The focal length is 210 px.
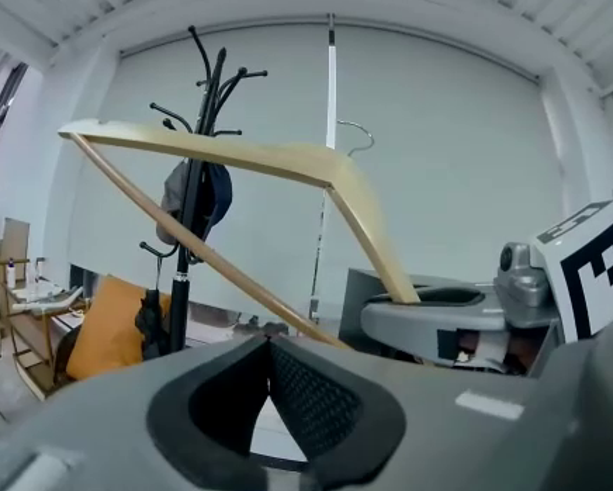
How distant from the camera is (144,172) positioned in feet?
3.30

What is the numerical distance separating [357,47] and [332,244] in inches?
48.67

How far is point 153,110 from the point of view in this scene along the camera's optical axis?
1.02m

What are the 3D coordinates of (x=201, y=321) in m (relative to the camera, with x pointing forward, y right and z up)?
(1.186, -0.639, -0.488)

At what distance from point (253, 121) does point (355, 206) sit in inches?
42.60

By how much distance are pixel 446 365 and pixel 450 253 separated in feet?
3.60

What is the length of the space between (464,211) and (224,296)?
51.27 inches

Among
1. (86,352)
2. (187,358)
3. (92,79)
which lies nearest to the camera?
(187,358)

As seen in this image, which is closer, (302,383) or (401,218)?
(302,383)

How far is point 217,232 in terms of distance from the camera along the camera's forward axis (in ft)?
3.22

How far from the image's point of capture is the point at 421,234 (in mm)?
1008

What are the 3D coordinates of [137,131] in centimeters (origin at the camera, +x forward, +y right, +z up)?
(11.4, -12.4, 8.6)

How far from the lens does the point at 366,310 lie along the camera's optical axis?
0.17 m

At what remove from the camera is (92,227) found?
3.268 ft

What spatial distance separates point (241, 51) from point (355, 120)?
88.6 centimetres

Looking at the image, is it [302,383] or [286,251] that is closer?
[302,383]

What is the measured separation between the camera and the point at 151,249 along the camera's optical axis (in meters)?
0.51

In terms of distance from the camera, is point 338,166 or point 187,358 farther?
point 338,166

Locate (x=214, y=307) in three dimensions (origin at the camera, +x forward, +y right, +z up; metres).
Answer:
(0.987, -0.456, -0.321)

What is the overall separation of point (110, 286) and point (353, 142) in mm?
1409

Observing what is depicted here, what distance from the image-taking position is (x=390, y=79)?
1.02m

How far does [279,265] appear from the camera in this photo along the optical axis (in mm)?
986

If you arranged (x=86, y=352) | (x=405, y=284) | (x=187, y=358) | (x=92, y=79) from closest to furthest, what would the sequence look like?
(x=187, y=358), (x=405, y=284), (x=86, y=352), (x=92, y=79)
